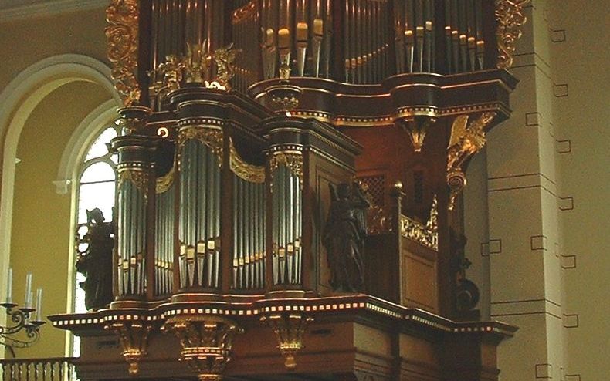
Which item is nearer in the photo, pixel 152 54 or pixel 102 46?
pixel 152 54

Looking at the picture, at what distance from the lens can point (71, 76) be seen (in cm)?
1833

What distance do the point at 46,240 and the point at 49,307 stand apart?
1100 mm

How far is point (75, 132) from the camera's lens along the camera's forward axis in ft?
64.0

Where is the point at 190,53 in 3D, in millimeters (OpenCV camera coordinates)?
(-1073, -1283, 12992)

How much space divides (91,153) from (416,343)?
8.01m

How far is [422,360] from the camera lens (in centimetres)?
1309

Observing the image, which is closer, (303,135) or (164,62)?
(303,135)

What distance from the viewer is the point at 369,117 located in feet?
45.1

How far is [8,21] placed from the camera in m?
18.7

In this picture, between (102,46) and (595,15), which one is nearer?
(595,15)

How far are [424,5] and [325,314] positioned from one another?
11.9 ft

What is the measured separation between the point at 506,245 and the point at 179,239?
11.9 ft

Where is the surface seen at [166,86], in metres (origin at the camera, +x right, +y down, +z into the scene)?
(-1.37, -1.03, 13.73)

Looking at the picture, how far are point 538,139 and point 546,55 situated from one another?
1.12 m

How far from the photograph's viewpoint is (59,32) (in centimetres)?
1841

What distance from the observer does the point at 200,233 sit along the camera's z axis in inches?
481

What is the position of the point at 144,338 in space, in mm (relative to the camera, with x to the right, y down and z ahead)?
(-1456, 1337, 12555)

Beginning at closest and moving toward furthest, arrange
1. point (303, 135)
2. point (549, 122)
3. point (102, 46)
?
point (303, 135)
point (549, 122)
point (102, 46)

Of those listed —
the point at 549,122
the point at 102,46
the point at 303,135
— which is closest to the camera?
the point at 303,135

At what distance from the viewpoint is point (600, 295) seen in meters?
14.2

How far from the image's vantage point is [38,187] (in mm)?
19969

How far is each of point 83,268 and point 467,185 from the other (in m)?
4.06
